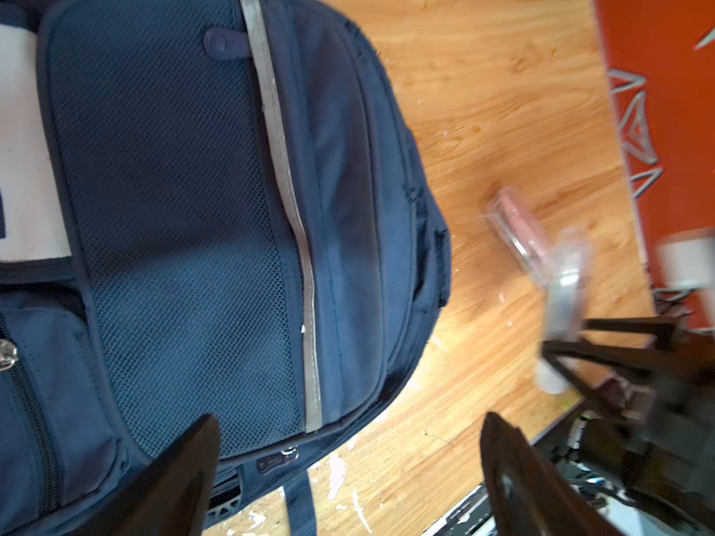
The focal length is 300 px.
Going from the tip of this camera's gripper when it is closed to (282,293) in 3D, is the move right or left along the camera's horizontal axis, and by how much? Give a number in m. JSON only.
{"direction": "left", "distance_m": 0.040}

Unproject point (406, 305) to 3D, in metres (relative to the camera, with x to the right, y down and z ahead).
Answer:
(0.034, 0.024, 0.212)

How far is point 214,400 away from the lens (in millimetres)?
175

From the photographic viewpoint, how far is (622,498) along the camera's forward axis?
433 millimetres

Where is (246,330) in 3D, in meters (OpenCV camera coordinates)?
(-0.065, 0.034, 0.175)

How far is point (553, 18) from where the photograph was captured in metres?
0.399

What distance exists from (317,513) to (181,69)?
0.352 meters

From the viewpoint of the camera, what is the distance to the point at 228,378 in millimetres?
176

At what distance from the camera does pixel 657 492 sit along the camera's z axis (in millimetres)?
327

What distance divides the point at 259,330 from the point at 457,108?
31.3 cm

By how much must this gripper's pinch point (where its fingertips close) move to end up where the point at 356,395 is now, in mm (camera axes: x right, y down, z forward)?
(4, 30, 105)

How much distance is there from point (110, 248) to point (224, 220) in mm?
58

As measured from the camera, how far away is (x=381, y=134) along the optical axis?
0.602ft

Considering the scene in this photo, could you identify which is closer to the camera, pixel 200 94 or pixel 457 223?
pixel 200 94

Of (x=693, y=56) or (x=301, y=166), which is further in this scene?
(x=693, y=56)

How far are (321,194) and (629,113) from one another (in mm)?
596

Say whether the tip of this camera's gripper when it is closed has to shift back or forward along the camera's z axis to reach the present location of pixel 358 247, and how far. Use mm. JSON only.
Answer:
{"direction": "forward", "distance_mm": 89}

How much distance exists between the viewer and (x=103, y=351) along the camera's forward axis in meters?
0.154

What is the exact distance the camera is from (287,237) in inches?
6.94

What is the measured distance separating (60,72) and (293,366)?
0.622 feet

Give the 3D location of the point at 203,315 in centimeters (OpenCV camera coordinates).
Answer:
(-8.7, 2.5, 16.7)

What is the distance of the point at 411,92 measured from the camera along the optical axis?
317mm

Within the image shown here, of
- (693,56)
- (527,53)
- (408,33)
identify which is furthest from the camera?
(693,56)

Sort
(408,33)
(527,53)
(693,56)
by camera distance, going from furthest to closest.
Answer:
(693,56), (527,53), (408,33)

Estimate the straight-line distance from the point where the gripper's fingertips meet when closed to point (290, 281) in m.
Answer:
0.098

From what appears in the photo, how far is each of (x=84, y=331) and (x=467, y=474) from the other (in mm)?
394

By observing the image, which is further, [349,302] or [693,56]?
[693,56]
